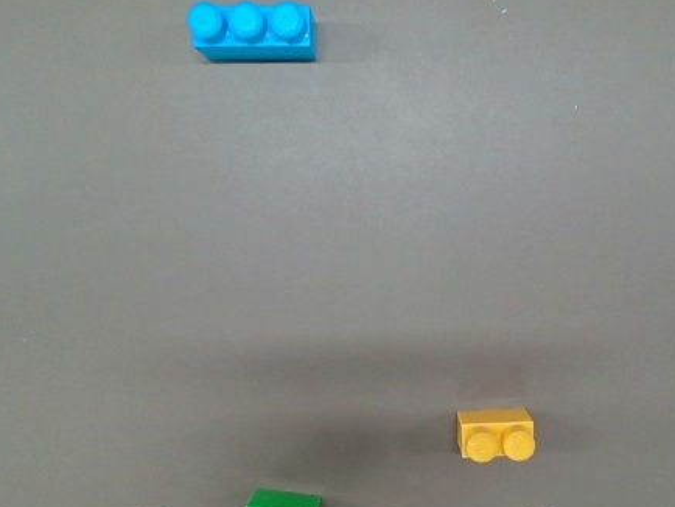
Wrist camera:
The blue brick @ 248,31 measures 45 millimeters across.
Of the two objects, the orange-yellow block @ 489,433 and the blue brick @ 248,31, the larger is the blue brick.
